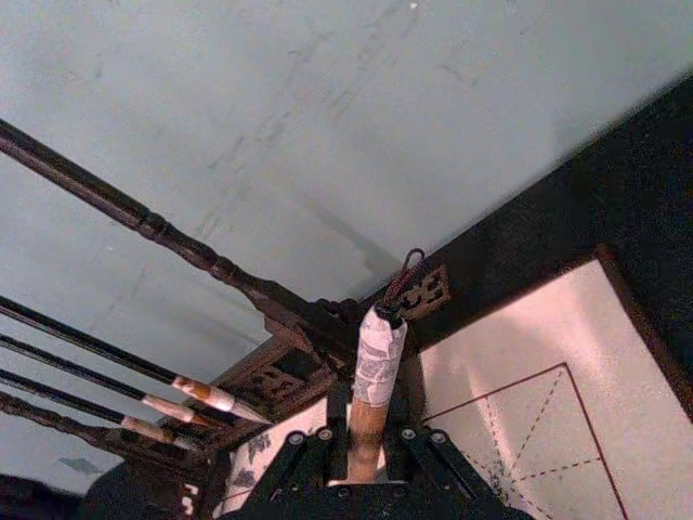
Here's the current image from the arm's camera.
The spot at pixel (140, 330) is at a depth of forty-eight centimetres.
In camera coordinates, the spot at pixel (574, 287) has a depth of twenty-five centimetres.
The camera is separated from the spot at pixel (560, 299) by twenty-five centimetres.
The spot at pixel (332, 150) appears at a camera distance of thirty-two centimetres.
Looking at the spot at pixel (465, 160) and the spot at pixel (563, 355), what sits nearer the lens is the spot at pixel (563, 355).
